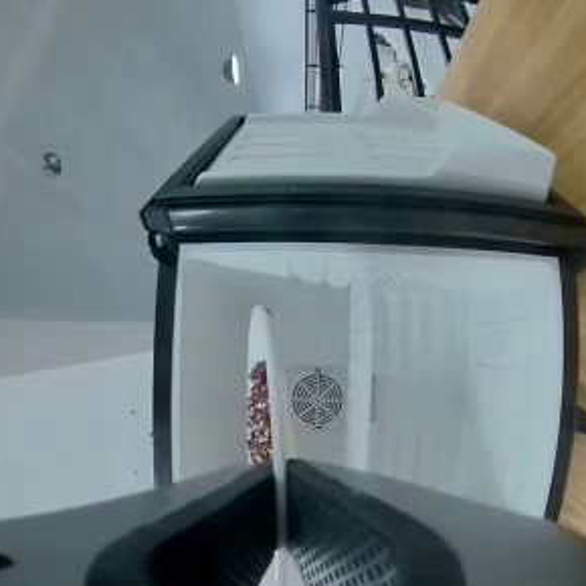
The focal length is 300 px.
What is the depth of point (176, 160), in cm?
437.2
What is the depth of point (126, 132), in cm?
317.3
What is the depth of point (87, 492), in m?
2.93
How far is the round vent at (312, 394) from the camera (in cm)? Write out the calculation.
Actual span ≈ 8.1 cm
Edges: (299, 381), (334, 417)
Span in pixels = √((334 − 299)² + (417 − 381)²) = 50 px
Distance from the camera = focal length × actual span / span in pixels = 300 × 8.1 / 50 = 48.6 cm
